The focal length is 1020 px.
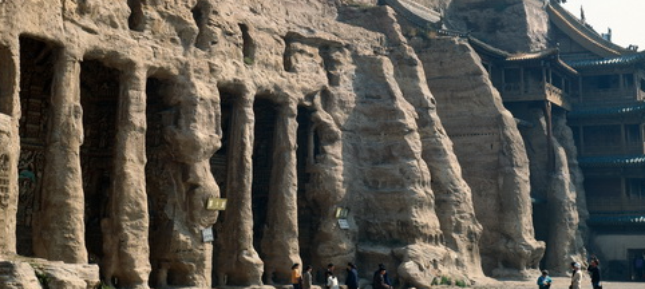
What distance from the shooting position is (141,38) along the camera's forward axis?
999 inches

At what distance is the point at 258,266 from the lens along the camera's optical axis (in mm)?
28048

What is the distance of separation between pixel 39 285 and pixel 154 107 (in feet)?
30.5

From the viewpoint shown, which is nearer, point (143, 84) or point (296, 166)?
point (143, 84)

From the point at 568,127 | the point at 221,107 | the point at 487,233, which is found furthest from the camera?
the point at 568,127

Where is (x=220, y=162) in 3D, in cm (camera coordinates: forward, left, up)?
(3043, 304, -54)

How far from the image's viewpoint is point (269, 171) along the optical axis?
1233 inches

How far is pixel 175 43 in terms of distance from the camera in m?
26.5

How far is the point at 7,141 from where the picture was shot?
21208 millimetres

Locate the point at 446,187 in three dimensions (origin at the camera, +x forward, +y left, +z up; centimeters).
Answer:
(3505, -427, -150)

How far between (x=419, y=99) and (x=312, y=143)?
5305 mm

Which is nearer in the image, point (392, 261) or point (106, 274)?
point (106, 274)

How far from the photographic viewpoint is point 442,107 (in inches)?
1563

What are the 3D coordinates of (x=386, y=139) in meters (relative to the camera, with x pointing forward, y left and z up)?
(33.57, -2.10, 0.15)

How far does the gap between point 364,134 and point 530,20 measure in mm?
20351

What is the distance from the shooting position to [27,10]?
2217 centimetres

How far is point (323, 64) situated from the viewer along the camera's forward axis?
3286 centimetres

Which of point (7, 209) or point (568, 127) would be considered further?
point (568, 127)

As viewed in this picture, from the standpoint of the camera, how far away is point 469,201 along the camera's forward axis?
118ft

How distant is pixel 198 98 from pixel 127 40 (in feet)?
8.85

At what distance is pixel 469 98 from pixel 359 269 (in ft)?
33.5

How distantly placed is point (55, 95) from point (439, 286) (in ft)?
45.8

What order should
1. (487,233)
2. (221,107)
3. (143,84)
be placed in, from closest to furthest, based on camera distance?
(143,84) < (221,107) < (487,233)
